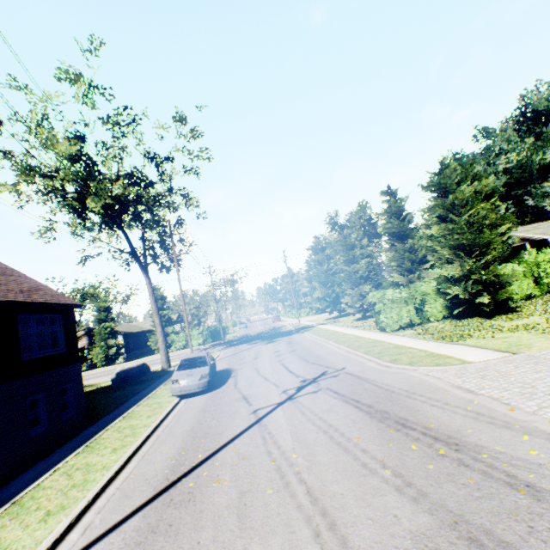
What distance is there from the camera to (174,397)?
12.9 meters

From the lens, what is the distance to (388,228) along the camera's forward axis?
83.7ft

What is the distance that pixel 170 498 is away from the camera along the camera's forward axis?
5.34 meters

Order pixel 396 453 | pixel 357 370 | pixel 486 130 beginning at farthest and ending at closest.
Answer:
pixel 486 130 → pixel 357 370 → pixel 396 453

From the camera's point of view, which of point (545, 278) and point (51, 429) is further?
point (545, 278)

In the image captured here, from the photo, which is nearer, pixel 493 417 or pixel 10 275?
pixel 493 417

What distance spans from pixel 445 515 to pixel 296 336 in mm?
24255

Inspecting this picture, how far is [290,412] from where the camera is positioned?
8.26m

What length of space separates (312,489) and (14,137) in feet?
86.0

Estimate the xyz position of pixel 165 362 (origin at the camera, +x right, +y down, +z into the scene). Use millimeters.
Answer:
(-9693, 7717, 24328)

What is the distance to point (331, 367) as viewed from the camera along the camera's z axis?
12.6 metres

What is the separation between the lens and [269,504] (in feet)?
15.1

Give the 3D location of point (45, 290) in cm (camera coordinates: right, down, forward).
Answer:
(-1333, 92, 1595)

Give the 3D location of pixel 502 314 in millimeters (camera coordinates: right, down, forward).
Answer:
(13109, 2305, 15859)

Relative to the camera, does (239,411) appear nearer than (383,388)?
No

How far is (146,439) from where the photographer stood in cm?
864

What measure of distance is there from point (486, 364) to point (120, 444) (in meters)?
11.6

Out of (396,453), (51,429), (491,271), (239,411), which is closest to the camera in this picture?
(396,453)

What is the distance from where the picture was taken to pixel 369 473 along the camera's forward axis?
189 inches

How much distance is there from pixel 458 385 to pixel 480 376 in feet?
2.65

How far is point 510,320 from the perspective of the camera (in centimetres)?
1402

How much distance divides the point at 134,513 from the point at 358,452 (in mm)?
4407

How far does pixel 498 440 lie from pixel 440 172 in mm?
16771
